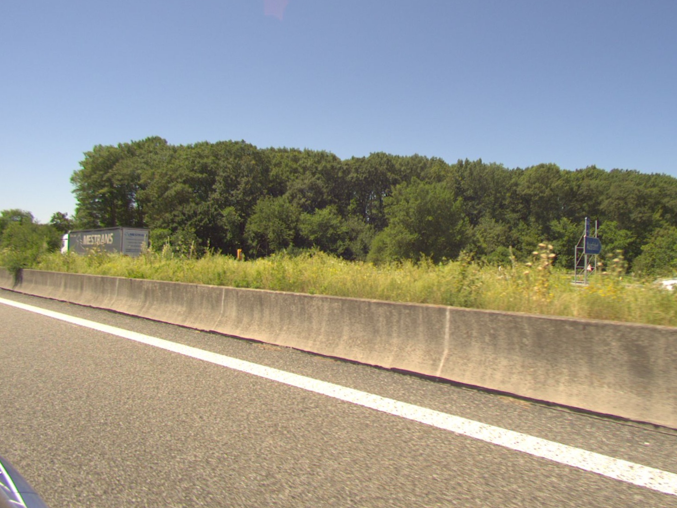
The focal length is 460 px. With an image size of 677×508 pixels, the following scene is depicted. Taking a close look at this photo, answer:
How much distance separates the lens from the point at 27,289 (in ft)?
52.7

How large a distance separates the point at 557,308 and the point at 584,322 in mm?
784

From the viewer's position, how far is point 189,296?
892 centimetres

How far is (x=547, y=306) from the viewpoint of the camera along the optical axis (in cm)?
485

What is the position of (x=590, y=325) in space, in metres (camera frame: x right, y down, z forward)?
(2.30, 0.63, 4.08)

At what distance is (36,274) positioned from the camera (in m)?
15.7

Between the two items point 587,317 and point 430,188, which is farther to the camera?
point 430,188

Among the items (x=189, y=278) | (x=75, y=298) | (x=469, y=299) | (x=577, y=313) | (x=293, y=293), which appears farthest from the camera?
(x=75, y=298)

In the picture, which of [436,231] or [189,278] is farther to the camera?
[436,231]

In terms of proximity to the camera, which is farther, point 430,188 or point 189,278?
point 430,188

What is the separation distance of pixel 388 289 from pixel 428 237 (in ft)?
148

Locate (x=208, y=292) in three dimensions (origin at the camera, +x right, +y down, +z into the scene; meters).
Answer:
(-2.31, 0.67, 8.49)

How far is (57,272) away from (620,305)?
15180 mm

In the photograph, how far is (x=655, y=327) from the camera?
369 centimetres

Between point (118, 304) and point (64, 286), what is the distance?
13.0ft

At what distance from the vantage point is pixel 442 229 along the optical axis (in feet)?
166

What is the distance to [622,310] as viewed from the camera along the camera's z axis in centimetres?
421

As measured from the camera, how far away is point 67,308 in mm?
12268

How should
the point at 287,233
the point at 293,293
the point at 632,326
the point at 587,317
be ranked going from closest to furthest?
the point at 632,326
the point at 587,317
the point at 293,293
the point at 287,233

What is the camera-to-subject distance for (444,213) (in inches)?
1965

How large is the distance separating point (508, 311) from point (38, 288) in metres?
15.2

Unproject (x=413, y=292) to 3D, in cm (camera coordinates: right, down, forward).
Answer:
(99, 49, 607)

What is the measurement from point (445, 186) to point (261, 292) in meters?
47.0
